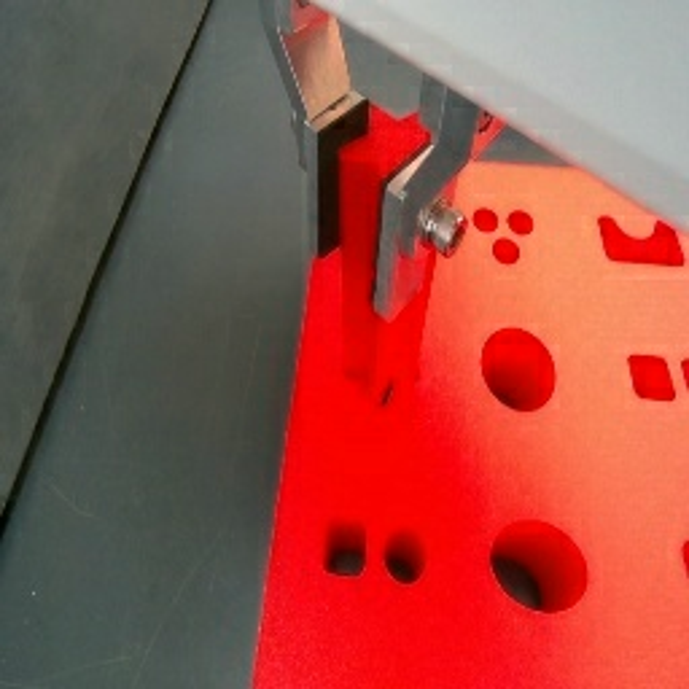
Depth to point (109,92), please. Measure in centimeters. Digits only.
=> 34.0
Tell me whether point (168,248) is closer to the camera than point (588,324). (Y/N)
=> N
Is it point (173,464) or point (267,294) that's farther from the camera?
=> point (267,294)
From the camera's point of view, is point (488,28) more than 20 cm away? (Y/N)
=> N
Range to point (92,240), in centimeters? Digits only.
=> 30.4
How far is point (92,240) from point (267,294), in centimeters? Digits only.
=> 13.3
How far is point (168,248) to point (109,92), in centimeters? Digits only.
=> 11.8
